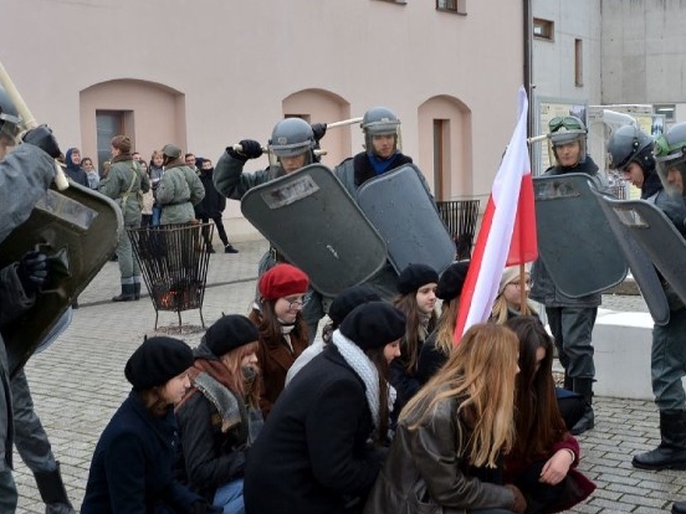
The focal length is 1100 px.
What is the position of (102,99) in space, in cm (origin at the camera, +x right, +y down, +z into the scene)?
(-332, -218, 1546)

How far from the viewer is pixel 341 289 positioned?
18.3ft

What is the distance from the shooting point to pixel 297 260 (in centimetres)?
553

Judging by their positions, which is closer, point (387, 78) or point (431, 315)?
point (431, 315)

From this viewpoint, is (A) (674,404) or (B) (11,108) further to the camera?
(A) (674,404)

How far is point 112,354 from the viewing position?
859 cm

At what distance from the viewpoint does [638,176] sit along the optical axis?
17.3 feet

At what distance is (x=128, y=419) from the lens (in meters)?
3.57

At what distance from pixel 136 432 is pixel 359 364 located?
0.77 metres

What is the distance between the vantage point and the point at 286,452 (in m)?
3.73

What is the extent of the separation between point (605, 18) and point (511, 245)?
2613 centimetres

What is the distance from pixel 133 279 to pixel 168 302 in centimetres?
240

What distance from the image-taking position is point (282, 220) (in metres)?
5.45

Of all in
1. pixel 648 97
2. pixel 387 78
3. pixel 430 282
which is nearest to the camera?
pixel 430 282

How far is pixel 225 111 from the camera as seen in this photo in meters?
17.2

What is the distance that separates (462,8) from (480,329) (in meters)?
20.0

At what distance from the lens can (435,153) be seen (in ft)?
75.9

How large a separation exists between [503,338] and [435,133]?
19753 millimetres

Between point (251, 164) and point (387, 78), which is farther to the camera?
point (387, 78)

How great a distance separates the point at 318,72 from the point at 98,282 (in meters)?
6.87

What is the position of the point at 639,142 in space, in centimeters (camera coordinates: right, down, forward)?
(144, -56, 530)

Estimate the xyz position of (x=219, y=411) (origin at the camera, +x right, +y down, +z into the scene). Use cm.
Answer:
(-45, 56, 403)

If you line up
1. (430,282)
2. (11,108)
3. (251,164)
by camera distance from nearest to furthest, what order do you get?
(11,108) < (430,282) < (251,164)
